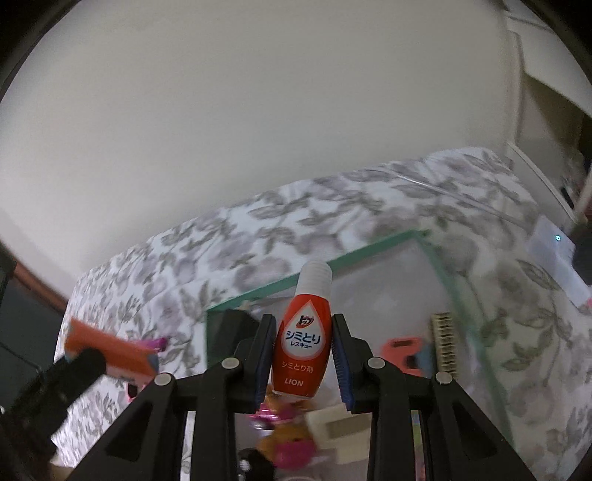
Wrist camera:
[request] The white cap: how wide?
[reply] Probably around 0.018 metres.
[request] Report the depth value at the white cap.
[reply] Its depth is about 0.127 metres.
